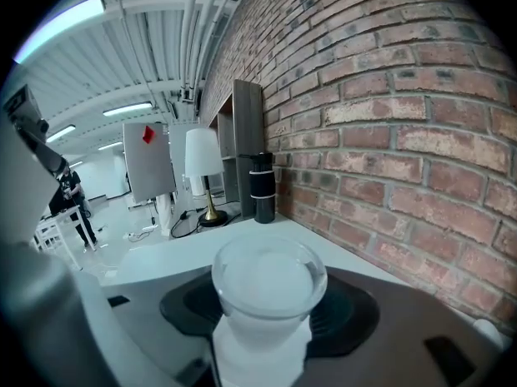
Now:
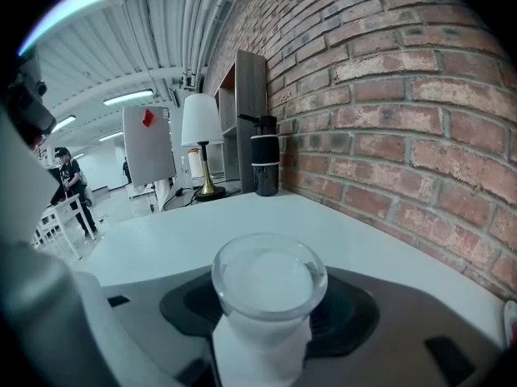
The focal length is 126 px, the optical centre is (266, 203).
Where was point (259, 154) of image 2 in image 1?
[257, 188]
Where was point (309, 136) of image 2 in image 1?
[302, 172]
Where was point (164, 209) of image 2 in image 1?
[172, 235]
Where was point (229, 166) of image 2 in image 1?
[229, 188]
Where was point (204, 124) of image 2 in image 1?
[206, 159]
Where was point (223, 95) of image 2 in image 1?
[221, 120]
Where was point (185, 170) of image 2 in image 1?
[186, 187]
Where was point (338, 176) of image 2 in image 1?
[326, 210]
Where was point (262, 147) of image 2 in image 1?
[259, 182]
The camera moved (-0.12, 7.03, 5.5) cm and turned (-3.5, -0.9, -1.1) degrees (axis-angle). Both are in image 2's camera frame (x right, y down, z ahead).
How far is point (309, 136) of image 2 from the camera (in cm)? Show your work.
In image 1: (302, 172)
Lens distortion: too large to triangulate
Depth by eye ≈ 32.8 cm
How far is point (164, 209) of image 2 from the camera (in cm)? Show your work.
In image 1: (172, 235)
Lens distortion: too large to triangulate
Depth by eye ≈ 38.4 cm
